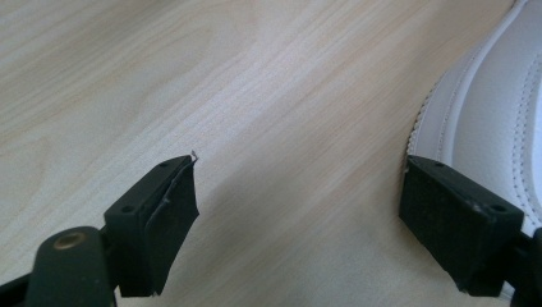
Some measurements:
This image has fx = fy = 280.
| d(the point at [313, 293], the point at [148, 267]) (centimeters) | 8.8 |
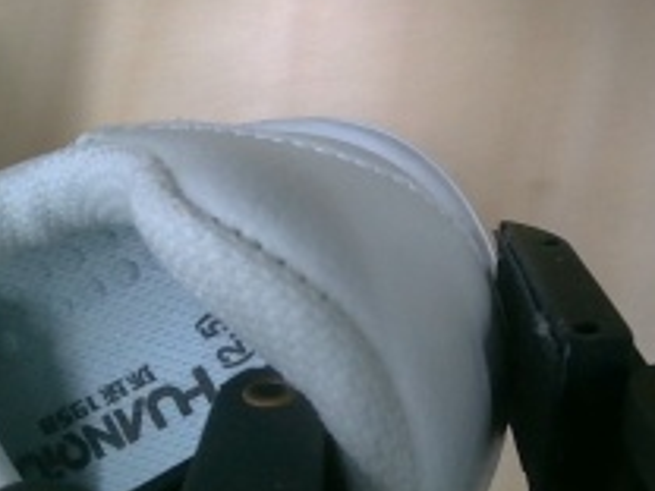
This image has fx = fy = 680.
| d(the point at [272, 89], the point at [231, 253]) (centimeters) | 11.9 |
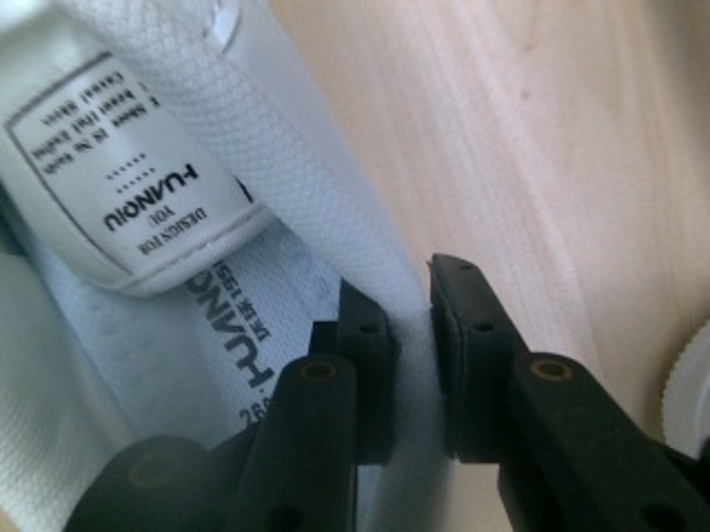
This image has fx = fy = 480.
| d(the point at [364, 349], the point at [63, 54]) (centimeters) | 8.3 |
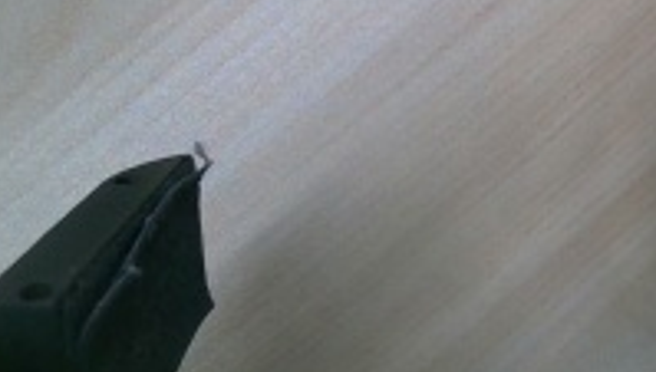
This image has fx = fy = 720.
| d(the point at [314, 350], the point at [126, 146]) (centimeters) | 5.1 |
